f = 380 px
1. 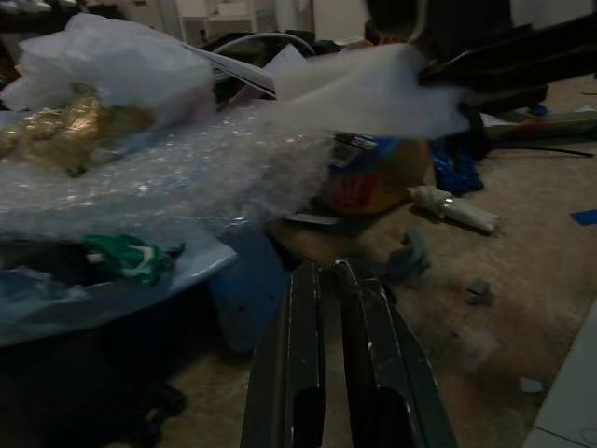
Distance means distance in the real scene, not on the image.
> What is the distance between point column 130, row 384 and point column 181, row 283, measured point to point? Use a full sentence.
From point column 130, row 384 to point column 181, row 283 it is 7.9 cm.
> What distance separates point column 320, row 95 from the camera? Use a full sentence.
The camera is separated from point column 320, row 95 by 18.5 cm.
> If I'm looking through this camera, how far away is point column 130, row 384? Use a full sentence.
Point column 130, row 384 lies at roughly 21.9 cm from the camera.
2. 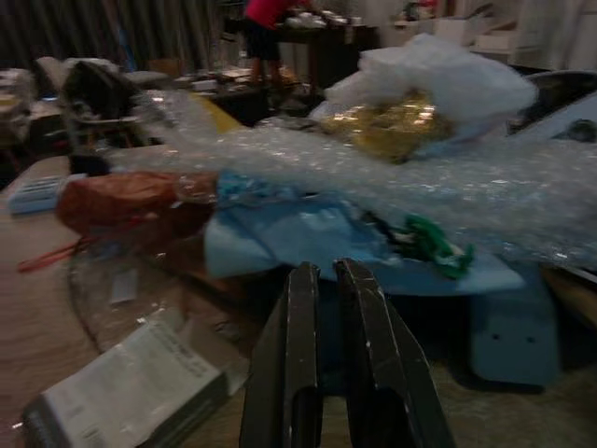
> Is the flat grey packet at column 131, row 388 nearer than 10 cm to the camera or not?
No.
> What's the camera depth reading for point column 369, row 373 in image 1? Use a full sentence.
Seen from the camera, point column 369, row 373 in image 1 lies at a depth of 6.8 cm.
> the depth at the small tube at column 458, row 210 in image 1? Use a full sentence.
The estimated depth of the small tube at column 458, row 210 in image 1 from the camera is 33.6 cm.
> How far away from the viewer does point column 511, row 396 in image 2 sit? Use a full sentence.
The estimated depth of point column 511, row 396 in image 2 from the camera is 22.4 cm.
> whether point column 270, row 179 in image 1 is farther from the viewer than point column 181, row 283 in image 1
Yes.
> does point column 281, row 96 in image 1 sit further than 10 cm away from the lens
Yes.
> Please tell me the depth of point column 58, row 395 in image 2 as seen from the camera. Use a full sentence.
The depth at point column 58, row 395 in image 2 is 21.8 cm.
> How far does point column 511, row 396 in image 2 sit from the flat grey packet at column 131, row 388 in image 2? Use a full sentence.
A straight line from the flat grey packet at column 131, row 388 in image 2 to point column 511, row 396 in image 2 would be 22.5 cm long.
